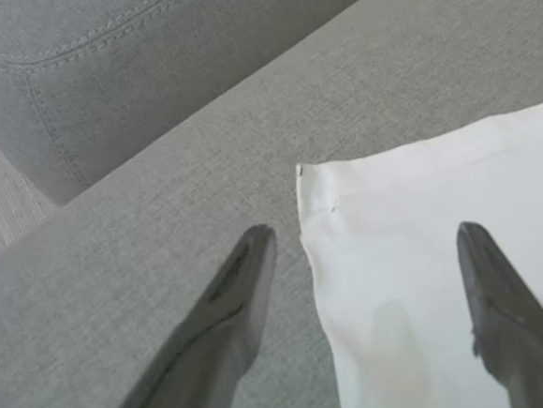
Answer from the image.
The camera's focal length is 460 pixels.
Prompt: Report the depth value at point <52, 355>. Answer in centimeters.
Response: 17.0

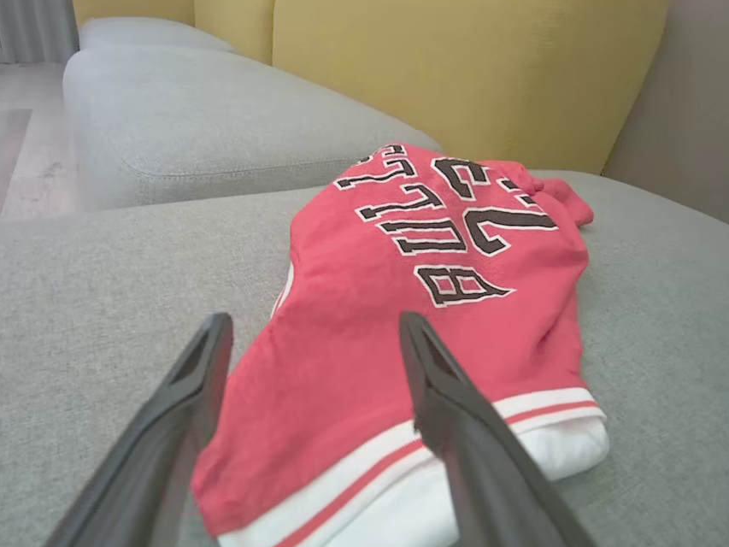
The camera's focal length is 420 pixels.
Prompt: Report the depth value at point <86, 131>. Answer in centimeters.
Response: 66.9

